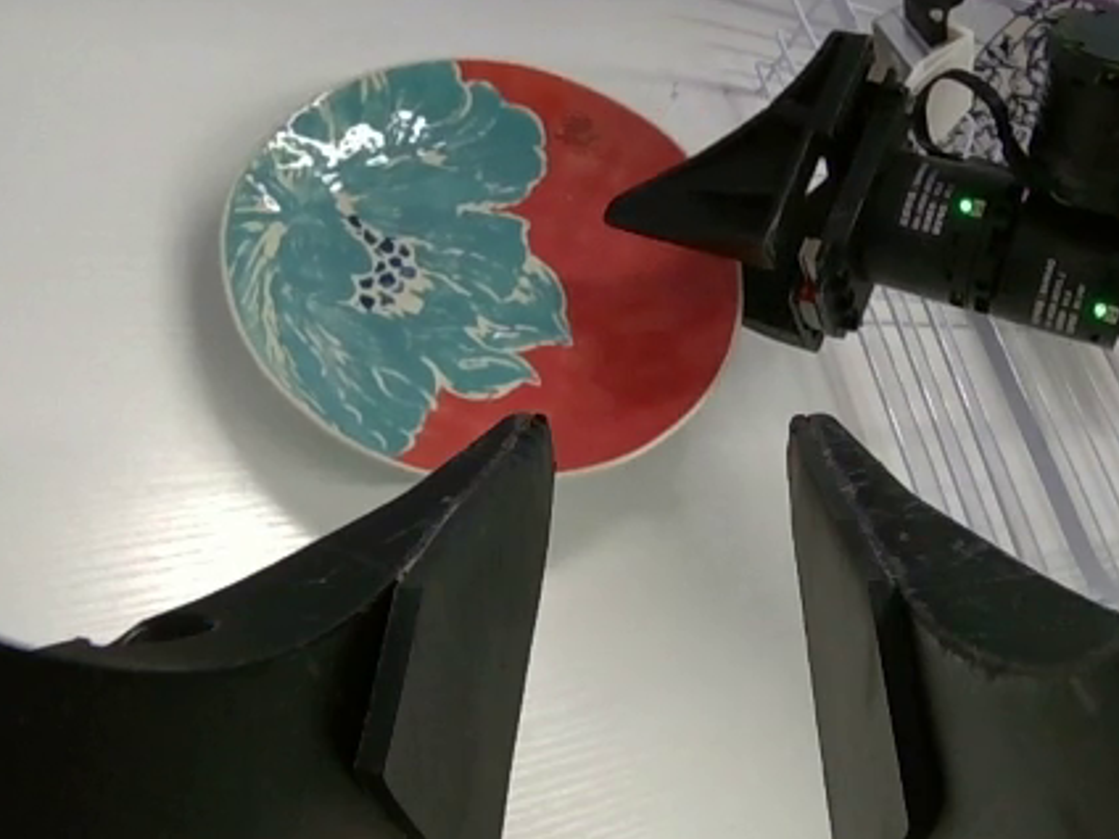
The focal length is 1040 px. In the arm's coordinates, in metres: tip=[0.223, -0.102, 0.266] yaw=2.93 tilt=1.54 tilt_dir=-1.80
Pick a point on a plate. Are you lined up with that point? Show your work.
Plate: at (431, 283)
Where the gripper would land if lowered vertically: (285, 788)
Error right in the image ≈ 0.010 m
Error up in the image ≈ 0.201 m
Image right, in the arm's axes = (cos(yaw), sin(yaw)) = (cos(2.93), sin(2.93)) = (-0.978, 0.210)
Image up, in the arm's axes = (-sin(yaw), cos(yaw)) = (-0.210, -0.978)
Move = error right × image right + error up × image up = 0.010 × (-0.978, 0.210) + 0.201 × (-0.210, -0.978) = (-0.052, -0.194) m
Target = tip + move = (0.223, -0.102) + (-0.052, -0.194) = (0.171, -0.296) m
Length of the move = √((-0.052)² + (-0.194)²) = 0.201 m
Lined up (within 0.02 m)? 0.201 ≥ 0.02, so no
